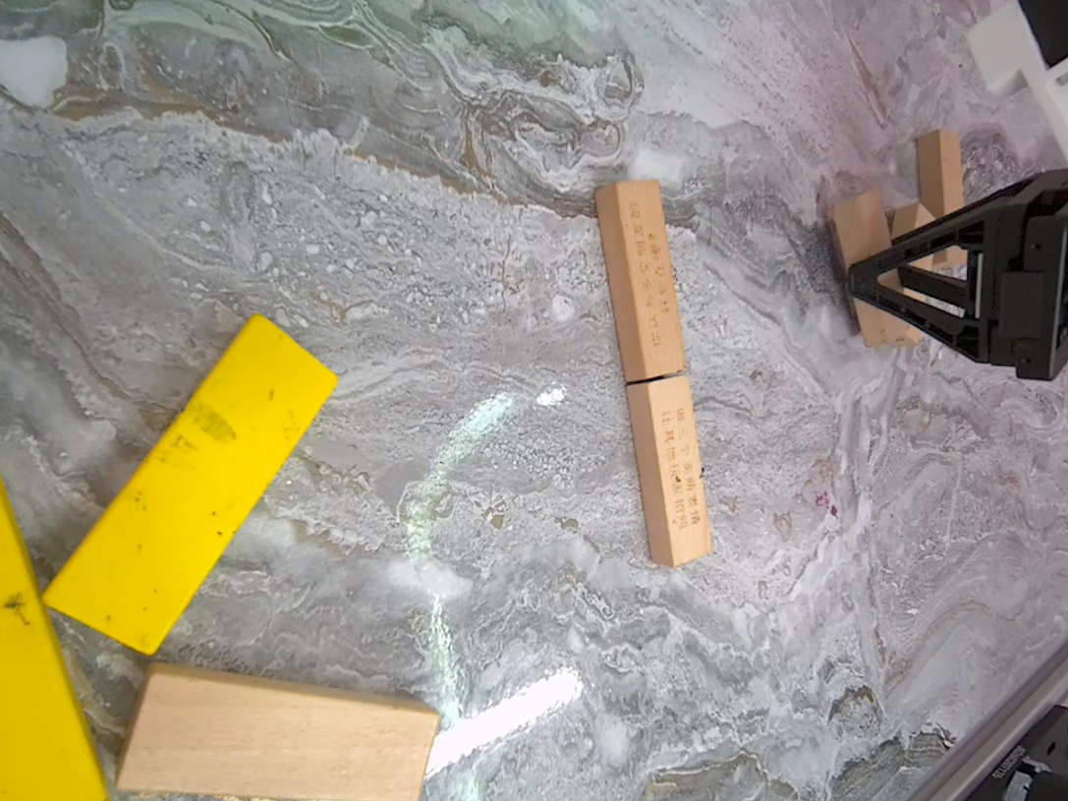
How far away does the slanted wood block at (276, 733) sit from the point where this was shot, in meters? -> About 0.195 meters.
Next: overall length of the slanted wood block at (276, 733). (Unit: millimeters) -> About 88 millimeters.
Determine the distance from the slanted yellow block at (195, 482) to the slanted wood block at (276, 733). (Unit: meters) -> About 0.073 meters.
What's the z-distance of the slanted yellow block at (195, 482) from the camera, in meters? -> About 0.183 meters.
